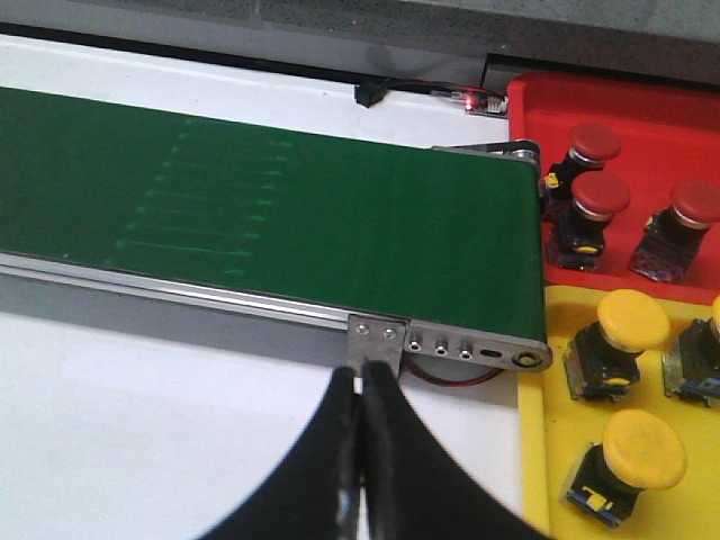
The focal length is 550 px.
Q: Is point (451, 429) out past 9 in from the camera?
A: Yes
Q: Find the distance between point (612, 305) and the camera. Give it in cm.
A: 30.6
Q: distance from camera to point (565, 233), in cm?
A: 39.7
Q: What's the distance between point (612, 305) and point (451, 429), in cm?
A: 12.0
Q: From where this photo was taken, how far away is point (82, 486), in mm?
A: 313
